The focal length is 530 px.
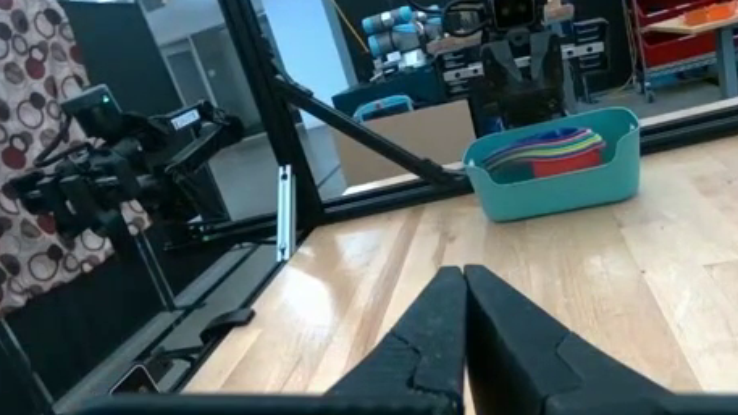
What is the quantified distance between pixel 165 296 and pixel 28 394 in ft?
2.58

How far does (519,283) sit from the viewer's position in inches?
18.38

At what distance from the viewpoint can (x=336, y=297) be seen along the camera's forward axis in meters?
0.56

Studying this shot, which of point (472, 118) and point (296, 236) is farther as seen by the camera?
point (472, 118)

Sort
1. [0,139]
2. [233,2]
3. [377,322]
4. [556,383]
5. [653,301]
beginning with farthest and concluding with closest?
1. [0,139]
2. [233,2]
3. [377,322]
4. [653,301]
5. [556,383]

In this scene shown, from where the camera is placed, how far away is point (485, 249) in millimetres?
551

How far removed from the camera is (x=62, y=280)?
7.078ft

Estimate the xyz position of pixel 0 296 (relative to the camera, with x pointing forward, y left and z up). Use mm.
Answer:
(1918, 1282, -309)

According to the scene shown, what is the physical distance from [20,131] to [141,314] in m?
0.94

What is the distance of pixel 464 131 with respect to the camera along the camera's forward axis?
7.001 feet

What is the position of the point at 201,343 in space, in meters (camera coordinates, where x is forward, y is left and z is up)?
(0.564, 0.175, -0.142)

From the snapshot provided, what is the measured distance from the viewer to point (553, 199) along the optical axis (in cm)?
56.2

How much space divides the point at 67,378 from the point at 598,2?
3.72 metres

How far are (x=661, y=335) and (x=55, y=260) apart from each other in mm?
2302

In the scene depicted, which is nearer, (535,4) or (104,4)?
(535,4)

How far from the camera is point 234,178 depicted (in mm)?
3737

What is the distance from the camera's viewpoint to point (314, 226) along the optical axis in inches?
31.62

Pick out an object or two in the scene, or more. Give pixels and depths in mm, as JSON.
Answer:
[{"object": "measuring cups", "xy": [541, 150], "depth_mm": 593}, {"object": "teal basket", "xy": [567, 181], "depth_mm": 548}]
